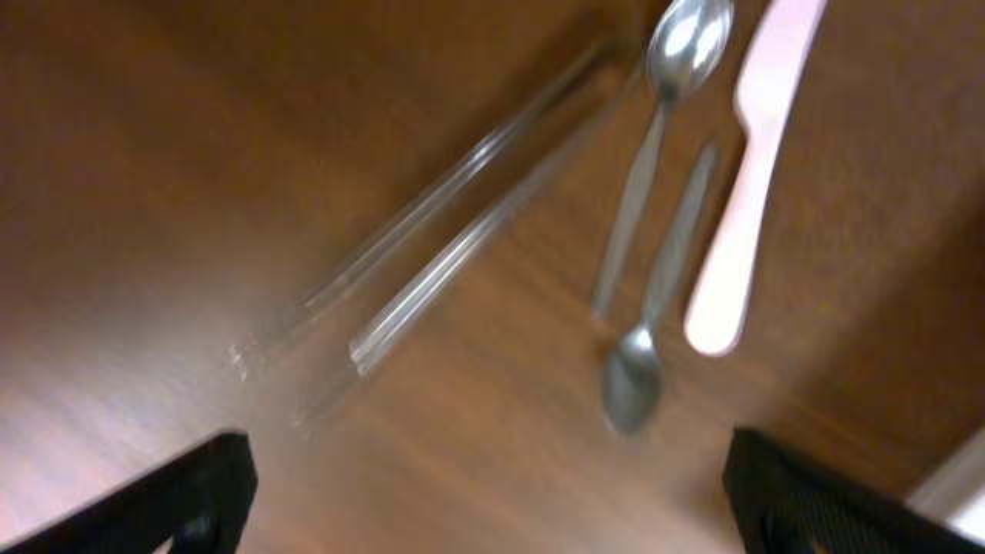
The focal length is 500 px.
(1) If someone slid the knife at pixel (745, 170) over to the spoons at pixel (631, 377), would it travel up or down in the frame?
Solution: down
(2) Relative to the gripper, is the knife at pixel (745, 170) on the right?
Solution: Yes
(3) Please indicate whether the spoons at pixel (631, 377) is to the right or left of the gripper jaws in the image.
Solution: right
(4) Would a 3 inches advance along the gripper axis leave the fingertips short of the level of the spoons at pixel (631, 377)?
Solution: Yes
